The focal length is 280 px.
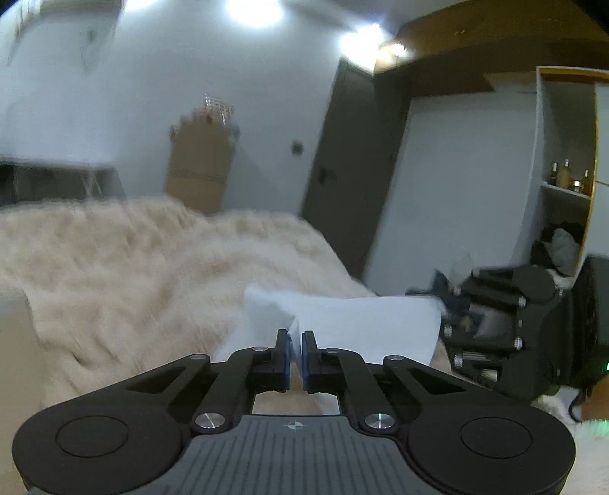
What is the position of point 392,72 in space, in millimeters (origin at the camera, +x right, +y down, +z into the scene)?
(907, -1827, 2039)

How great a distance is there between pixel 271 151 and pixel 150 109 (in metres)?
1.09

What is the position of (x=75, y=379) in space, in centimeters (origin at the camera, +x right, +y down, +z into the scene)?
(-31.0, 15.2, 29.6)

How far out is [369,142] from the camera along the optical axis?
2.44 metres

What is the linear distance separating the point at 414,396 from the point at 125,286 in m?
0.66

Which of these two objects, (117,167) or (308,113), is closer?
(117,167)

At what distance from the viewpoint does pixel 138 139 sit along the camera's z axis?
5.996 feet

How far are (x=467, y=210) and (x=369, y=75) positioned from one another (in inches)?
62.12

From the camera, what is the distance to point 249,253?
0.35 meters

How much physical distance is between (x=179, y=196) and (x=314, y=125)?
1.33 meters

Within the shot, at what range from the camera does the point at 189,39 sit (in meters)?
1.65

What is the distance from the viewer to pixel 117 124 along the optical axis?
67.66 inches

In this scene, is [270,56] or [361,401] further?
[270,56]

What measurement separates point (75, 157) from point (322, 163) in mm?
2140

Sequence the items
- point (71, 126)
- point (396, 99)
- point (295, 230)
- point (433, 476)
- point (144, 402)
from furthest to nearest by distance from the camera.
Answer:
point (396, 99), point (71, 126), point (295, 230), point (144, 402), point (433, 476)

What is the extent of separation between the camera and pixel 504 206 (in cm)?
151.4

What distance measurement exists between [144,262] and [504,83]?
2.49m

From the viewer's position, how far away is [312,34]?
1922mm

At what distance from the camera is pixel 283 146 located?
7.351 feet

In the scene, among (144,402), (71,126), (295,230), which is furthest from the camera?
(71,126)

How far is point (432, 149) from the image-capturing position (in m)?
2.16

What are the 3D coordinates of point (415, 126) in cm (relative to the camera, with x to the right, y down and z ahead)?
(118.9, -141.9, 235.4)

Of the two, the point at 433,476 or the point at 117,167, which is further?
the point at 117,167
